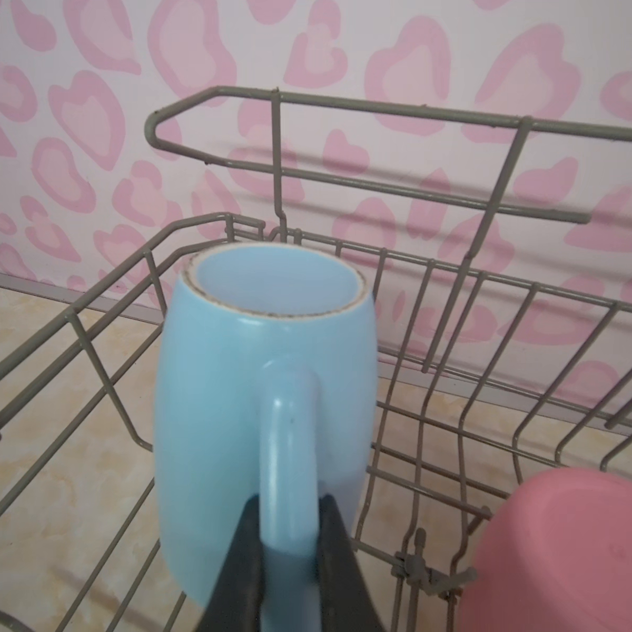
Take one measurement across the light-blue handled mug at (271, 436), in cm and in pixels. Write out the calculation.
Real size ≈ 6.5 cm
Edge pixels: (154, 422), (368, 449)
Size in the image = √((368 − 154)² + (449 − 422)²) = 216 px
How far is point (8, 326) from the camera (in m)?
0.396
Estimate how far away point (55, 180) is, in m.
0.367
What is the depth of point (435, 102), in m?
0.244
